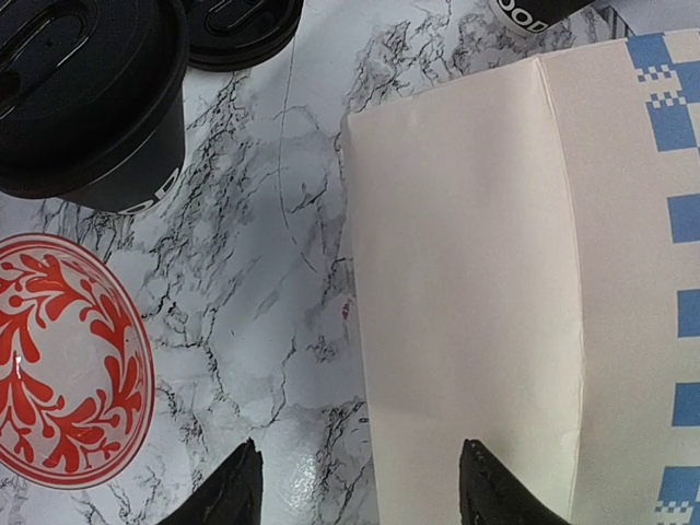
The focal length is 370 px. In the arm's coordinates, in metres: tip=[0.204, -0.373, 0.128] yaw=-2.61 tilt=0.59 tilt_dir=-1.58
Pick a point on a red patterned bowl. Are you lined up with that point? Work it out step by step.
Red patterned bowl: at (77, 360)
Spot straight below the gripper: (293, 377)
Gap right in the image ≈ -0.123 m
Gap up in the image ≈ 0.011 m
Image right, in the arm's axes = (cos(yaw), sin(yaw)) = (cos(-2.61), sin(-2.61)) = (-0.862, -0.507)
Image up, in the arm's axes = (-sin(yaw), cos(yaw)) = (0.507, -0.862)
Move = gap right × image right + gap up × image up = -0.123 × (-0.862, -0.507) + 0.011 × (0.507, -0.862) = (0.112, 0.053) m
New position = tip + move = (0.204, -0.373) + (0.112, 0.053) = (0.316, -0.320) m
Length of the move = √(0.112² + 0.053²) = 0.124 m
Lined up (within 0.02 m)? 0.124 ≥ 0.02, so no
